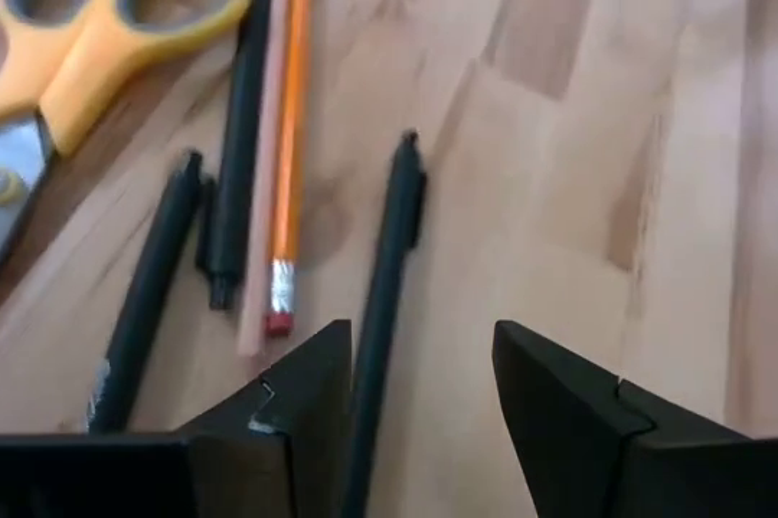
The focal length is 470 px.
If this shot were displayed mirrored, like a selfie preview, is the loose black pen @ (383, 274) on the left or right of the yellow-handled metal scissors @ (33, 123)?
Left
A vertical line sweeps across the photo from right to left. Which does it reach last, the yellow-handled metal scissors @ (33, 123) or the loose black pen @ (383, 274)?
The yellow-handled metal scissors
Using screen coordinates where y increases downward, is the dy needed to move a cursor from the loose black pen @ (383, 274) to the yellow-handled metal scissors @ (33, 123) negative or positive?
Negative
